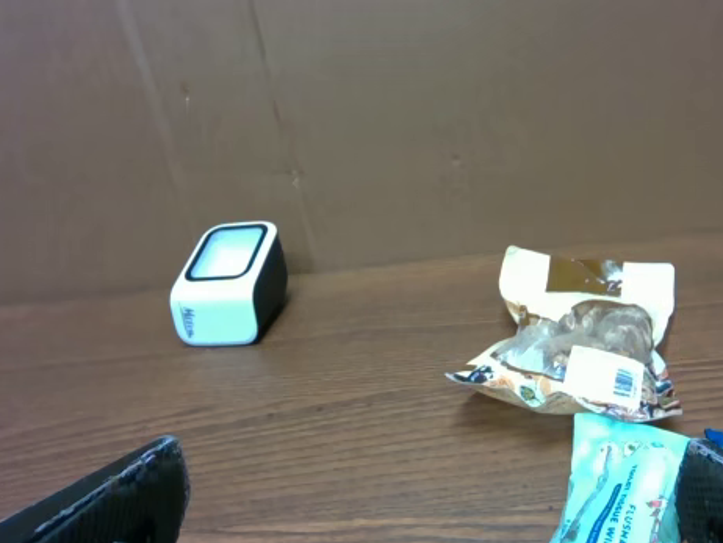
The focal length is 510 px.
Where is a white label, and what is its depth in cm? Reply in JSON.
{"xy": [601, 373], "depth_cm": 34.7}
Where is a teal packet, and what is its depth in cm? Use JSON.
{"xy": [618, 514], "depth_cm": 24.5}
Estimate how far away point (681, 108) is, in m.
0.568
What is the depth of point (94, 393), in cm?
46.1
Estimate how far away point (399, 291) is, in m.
0.571
